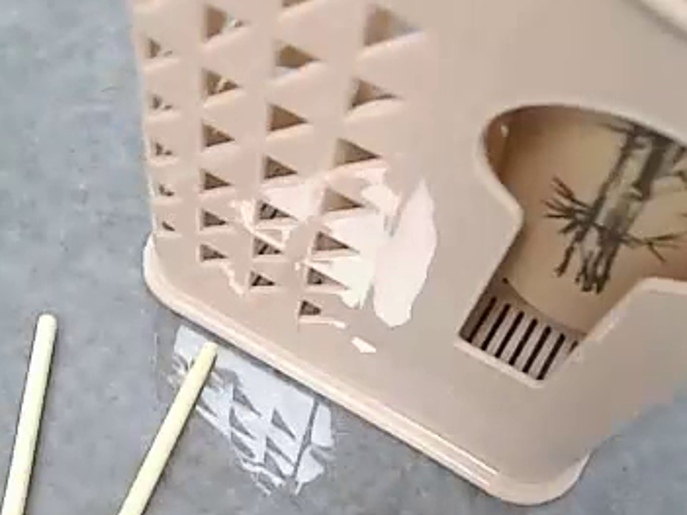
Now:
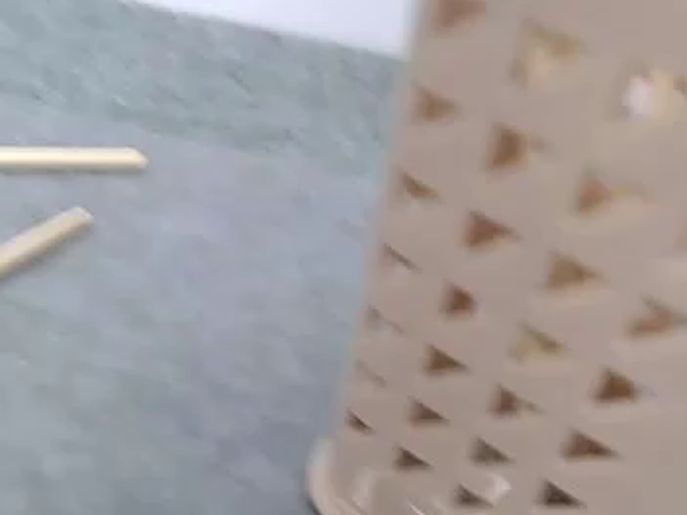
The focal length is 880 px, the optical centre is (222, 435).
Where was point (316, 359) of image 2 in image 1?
[140, 145]
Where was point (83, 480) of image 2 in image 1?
out of view
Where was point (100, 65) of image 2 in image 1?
out of view
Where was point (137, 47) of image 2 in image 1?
out of view
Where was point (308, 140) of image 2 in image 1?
out of view
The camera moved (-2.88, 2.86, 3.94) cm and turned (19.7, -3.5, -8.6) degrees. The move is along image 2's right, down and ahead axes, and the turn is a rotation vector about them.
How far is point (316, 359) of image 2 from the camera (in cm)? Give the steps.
In image 1: (140, 145)
Lens distortion: small
Without the rotation = (140, 145) rotated by (-19.7, 3.5, 8.6) degrees = (217, 452)
Disparity in x = 217 - 316 = -99 px
Pixels from centre = 217 - 222 = -5 px
Depth = (focal length · move right - pixels from centre · move ahead) / disparity = (880 · (-2.88) - (-5) · 3.94) / (-99) = (-2534.4 - (-19.7)) / (-99) = -2514.7 / (-99) = 25.4 cm
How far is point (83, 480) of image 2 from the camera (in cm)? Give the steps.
In image 1: out of view, so can't triangulate
Estimated depth ≈ 22.7 cm
